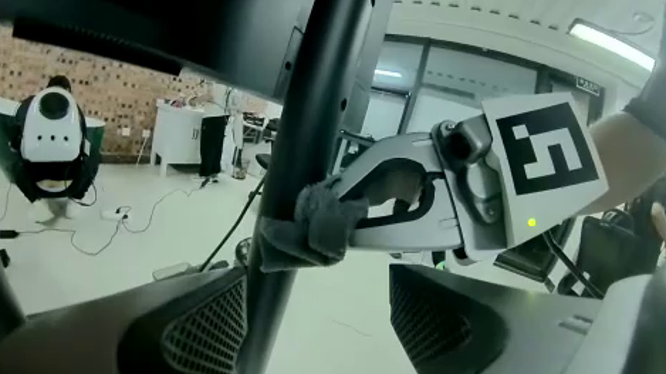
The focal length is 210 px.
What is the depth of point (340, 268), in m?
1.586
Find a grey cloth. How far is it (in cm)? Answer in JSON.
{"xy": [315, 238], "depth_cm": 13.3}
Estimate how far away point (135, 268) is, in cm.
91.1
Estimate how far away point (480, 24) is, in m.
2.027
